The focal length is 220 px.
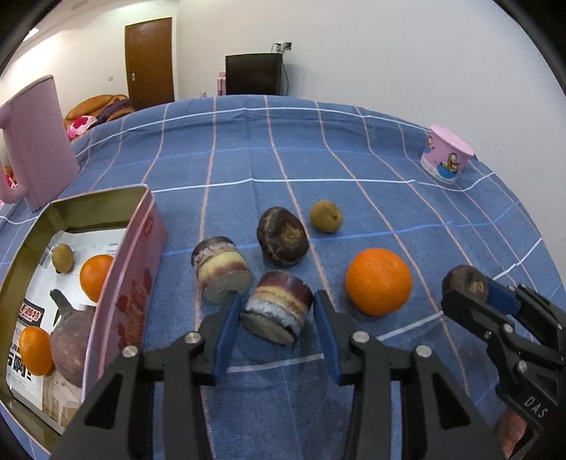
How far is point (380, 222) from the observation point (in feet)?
0.659

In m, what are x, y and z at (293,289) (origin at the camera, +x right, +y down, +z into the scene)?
(0.009, 0.025, 0.111)

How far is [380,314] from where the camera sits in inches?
4.81

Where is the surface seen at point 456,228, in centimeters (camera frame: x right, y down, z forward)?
(22.9, -1.8, 20.6)

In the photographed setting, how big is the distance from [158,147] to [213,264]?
0.907 ft

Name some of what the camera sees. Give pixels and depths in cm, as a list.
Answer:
- pink tin (130, 283): 10.6 cm
- blue checked cloth (247, 149): 29.1 cm

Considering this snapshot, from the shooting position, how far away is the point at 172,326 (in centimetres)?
11.9

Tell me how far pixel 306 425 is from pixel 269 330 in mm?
61

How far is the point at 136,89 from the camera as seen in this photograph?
250.7 centimetres

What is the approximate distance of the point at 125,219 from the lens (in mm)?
166

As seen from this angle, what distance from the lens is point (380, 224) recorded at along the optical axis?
0.656 ft

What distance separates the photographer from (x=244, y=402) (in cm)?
9.2

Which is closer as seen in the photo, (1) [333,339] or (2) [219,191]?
(1) [333,339]

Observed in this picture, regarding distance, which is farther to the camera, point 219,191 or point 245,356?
point 219,191

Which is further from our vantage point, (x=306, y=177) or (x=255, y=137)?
(x=255, y=137)

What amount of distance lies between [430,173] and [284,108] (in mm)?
292

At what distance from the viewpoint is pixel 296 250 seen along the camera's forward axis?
0.151 m

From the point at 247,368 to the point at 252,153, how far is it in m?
0.262
